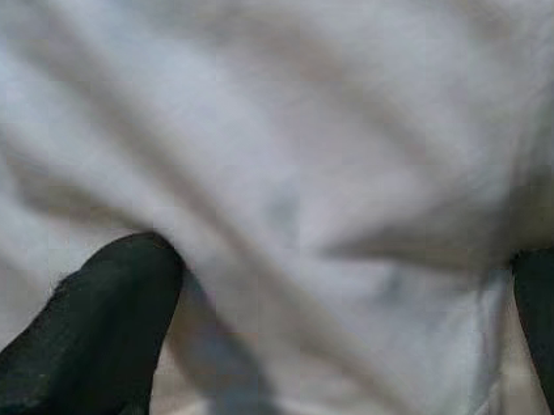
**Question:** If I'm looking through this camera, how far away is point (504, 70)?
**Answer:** Approximately 7.6cm.

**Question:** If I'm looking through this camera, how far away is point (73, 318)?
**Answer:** Approximately 6.8cm.

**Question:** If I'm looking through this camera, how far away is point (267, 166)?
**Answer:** Approximately 9.2cm.

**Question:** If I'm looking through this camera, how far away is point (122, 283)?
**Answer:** Approximately 7.8cm.

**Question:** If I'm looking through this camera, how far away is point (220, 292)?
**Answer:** Approximately 10.0cm.

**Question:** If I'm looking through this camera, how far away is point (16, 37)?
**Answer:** Approximately 9.6cm.

